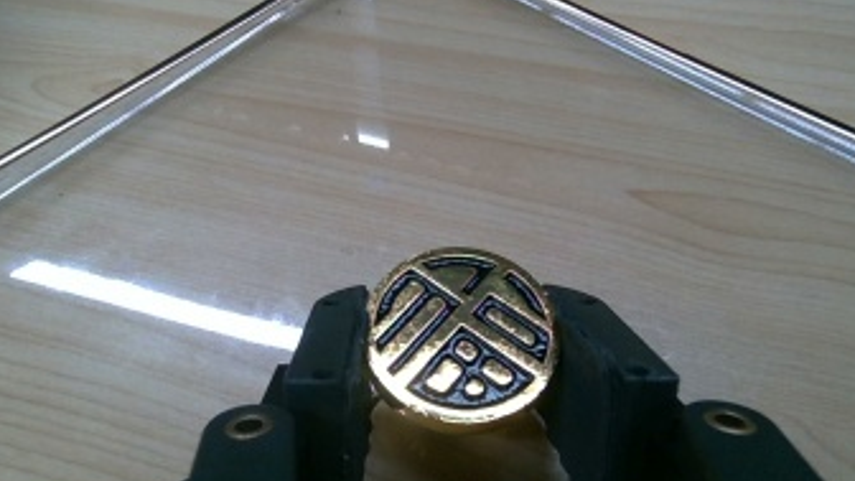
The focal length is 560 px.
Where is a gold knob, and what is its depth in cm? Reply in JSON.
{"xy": [461, 352], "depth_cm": 8.3}
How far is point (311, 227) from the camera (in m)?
0.141
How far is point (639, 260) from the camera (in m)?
0.136
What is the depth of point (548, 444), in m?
0.112
